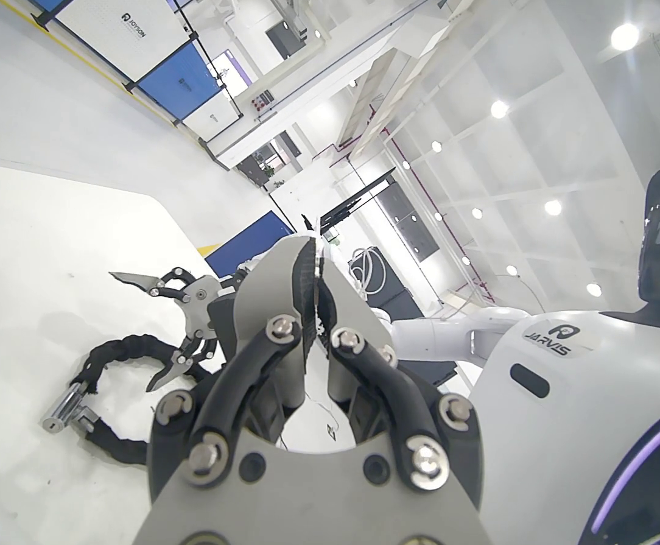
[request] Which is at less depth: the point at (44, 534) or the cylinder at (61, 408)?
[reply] the point at (44, 534)
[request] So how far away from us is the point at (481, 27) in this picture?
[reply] approximately 3.36 meters
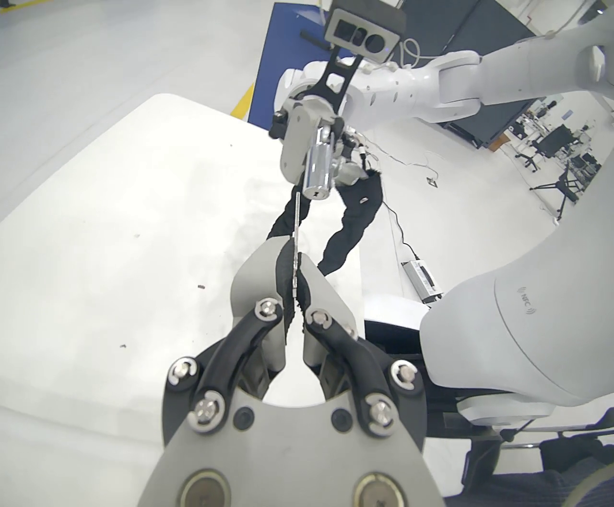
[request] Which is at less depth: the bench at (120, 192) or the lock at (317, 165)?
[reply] the lock
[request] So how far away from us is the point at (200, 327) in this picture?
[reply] approximately 0.32 meters
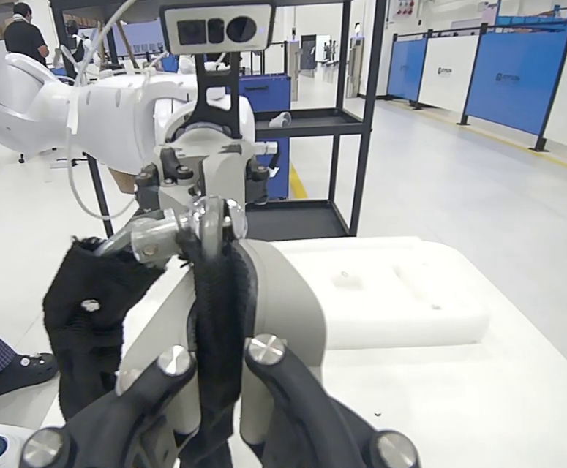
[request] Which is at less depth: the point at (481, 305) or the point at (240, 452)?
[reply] the point at (240, 452)
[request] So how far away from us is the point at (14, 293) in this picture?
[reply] approximately 1.29 meters
